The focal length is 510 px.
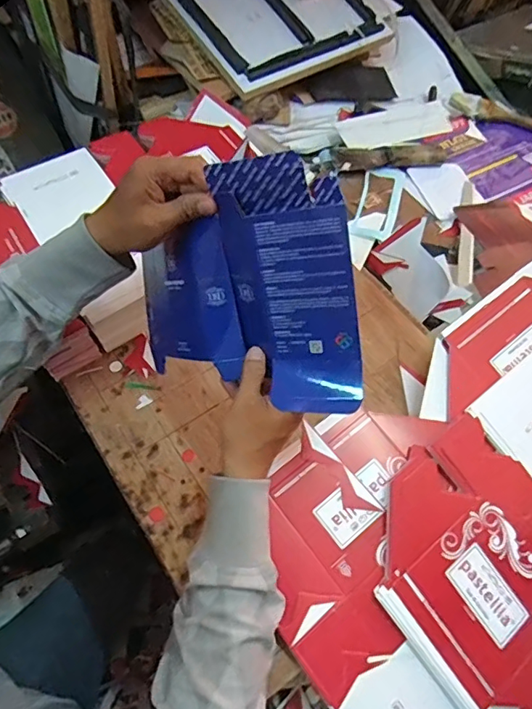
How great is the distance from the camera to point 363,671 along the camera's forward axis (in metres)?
0.47

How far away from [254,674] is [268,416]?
8.20 inches

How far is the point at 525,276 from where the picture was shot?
25.01 inches

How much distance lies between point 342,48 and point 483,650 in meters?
0.93

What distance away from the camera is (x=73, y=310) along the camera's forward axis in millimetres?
494

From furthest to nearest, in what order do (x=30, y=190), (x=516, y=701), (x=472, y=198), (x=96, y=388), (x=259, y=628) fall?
(x=472, y=198), (x=30, y=190), (x=96, y=388), (x=516, y=701), (x=259, y=628)

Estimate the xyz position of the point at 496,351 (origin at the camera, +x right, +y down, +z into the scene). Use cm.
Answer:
(27.4, -0.3, 60.2)

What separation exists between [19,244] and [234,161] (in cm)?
35.1

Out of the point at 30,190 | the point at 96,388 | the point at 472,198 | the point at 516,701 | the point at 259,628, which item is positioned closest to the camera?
the point at 259,628

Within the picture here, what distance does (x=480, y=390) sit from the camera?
57.9 centimetres

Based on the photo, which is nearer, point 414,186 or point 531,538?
point 531,538

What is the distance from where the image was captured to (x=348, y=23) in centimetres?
92.9

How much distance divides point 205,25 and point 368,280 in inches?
22.11

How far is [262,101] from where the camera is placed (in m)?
0.87

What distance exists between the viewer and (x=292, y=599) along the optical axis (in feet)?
1.59

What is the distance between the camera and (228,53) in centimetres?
87.0

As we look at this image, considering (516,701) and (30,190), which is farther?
(30,190)

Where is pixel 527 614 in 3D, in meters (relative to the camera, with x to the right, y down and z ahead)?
(0.261, 0.259, 0.508)

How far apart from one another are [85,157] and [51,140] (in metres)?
0.43

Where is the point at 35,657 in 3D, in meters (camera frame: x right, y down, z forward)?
(-0.318, 0.418, 0.719)

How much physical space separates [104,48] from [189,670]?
860mm

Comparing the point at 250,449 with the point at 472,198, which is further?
the point at 472,198

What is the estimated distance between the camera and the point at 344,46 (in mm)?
907
